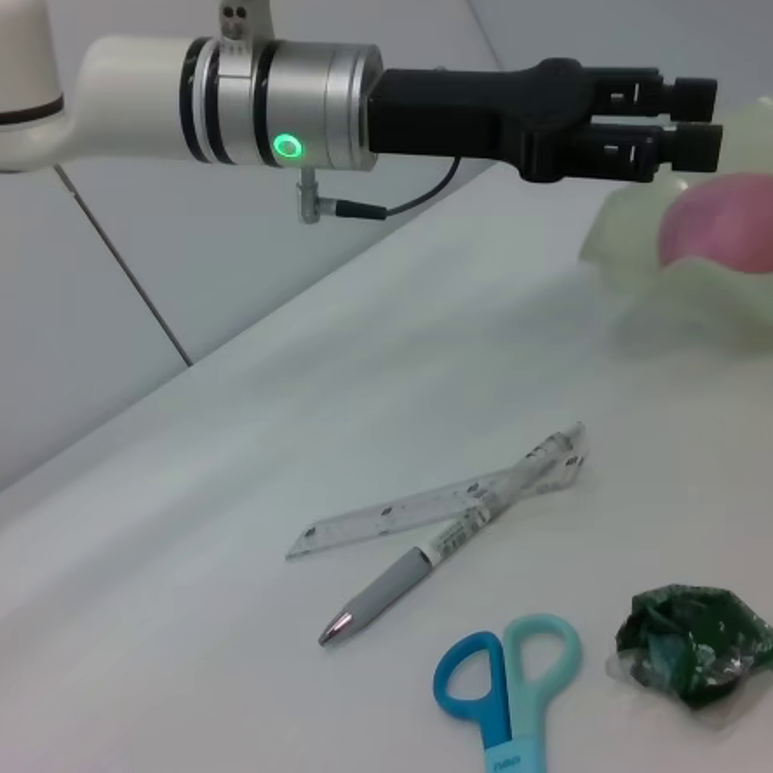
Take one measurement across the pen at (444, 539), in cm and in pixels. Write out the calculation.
True size ≈ 14.8 cm
Edges: (320, 644), (582, 425)
Size in the image = sqrt((582 - 320)^2 + (644 - 425)^2) = 341 px
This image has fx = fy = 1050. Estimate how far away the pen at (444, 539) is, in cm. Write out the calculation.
Distance = focal length * true size / size in the image = 1050 * 14.8 / 341 = 45.6 cm
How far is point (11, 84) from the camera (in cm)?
47.4
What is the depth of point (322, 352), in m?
0.732
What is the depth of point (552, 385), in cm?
52.2
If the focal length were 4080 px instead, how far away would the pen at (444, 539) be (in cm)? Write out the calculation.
Distance = focal length * true size / size in the image = 4080 * 14.8 / 341 = 177.1 cm
